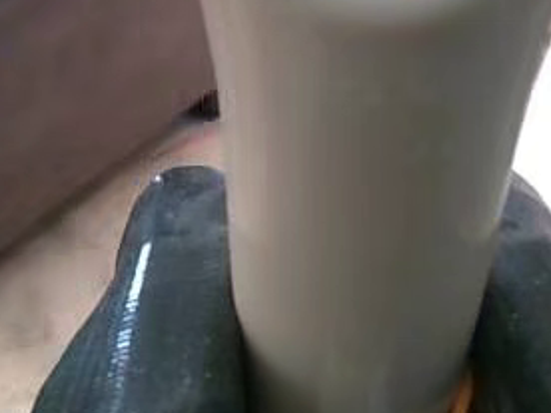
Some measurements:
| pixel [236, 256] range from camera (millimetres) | 62 |
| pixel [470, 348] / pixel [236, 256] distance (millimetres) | 22 |
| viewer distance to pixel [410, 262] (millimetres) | 58 |
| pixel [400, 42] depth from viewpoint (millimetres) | 61 |
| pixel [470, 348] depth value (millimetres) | 69 |
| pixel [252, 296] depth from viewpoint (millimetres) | 62 |
